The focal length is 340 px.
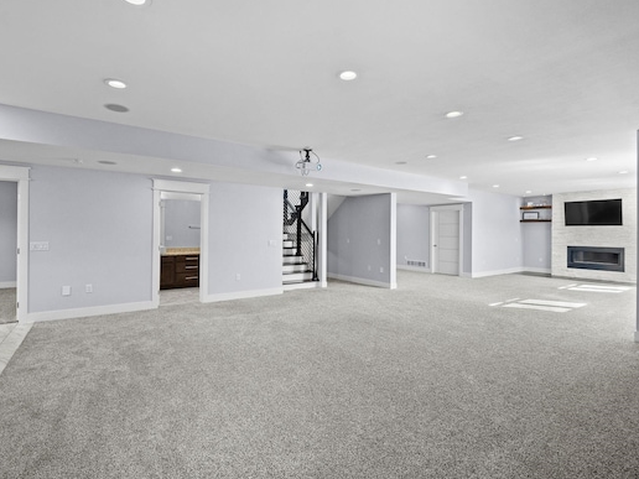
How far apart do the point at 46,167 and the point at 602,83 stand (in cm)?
677

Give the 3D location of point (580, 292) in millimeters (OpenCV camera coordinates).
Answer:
(5845, 1186, 8155)

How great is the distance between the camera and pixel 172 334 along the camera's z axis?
4415 mm

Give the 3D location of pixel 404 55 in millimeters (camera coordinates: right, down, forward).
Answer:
(619, -1366, 2540)

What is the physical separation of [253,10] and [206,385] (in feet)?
9.52

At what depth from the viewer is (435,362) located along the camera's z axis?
12.1ft

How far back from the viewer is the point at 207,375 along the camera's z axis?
10.5 feet

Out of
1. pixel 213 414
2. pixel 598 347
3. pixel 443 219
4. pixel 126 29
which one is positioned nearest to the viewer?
pixel 126 29

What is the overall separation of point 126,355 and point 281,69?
3306 millimetres

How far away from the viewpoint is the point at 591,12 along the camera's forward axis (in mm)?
2073

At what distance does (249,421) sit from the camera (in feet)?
8.12

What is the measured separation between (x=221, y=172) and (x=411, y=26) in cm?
395

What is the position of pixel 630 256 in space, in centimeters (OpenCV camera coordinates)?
(839, 45, 984)

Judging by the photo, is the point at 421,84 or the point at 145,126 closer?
the point at 421,84

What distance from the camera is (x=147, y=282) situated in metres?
5.80

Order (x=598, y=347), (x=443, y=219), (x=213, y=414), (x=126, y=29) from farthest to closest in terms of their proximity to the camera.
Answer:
(x=443, y=219) > (x=598, y=347) > (x=213, y=414) > (x=126, y=29)

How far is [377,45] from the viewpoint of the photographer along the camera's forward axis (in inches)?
94.1

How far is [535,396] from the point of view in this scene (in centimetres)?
299

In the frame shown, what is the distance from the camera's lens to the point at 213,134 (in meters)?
4.51

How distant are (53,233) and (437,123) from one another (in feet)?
18.5

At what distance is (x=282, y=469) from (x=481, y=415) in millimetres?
1544

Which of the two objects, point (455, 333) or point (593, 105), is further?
point (455, 333)

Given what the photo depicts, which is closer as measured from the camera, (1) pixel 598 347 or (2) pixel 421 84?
(2) pixel 421 84
